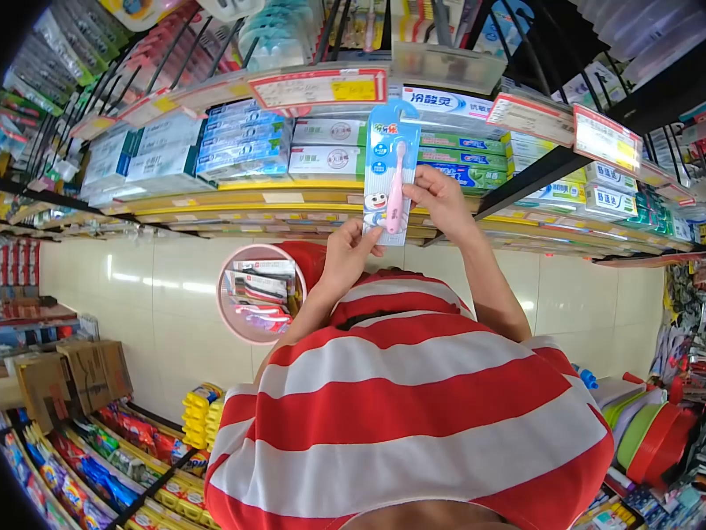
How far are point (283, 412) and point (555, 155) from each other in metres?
0.431

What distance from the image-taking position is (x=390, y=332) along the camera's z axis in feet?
0.972

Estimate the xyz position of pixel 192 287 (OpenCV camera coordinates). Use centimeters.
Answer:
(-105.3, 14.0, 154.6)

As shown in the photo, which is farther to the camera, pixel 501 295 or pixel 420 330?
pixel 501 295

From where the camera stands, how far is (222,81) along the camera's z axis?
155 millimetres

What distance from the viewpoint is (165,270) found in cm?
151.5

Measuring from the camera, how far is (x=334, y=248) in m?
0.381

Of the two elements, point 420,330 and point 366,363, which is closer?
point 366,363

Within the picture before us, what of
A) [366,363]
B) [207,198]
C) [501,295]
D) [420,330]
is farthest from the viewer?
[207,198]

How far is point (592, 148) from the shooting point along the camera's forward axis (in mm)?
129

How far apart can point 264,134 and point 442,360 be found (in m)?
0.472

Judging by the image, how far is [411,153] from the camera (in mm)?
315

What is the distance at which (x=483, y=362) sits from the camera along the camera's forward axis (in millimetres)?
227

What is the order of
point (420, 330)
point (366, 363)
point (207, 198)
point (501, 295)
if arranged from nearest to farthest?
point (366, 363) < point (420, 330) < point (501, 295) < point (207, 198)

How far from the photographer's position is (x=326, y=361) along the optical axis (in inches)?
9.80

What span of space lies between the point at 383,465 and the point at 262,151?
49.2 cm

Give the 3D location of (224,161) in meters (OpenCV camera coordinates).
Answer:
(-0.251, -0.198, 0.454)

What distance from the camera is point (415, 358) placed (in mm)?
245

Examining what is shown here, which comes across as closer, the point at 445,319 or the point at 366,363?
the point at 366,363

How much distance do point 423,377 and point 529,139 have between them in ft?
1.649

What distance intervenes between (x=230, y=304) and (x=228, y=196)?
1.323ft

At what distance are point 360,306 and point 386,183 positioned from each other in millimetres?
184

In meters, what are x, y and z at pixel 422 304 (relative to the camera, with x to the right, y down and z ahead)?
(0.106, 0.060, 0.405)
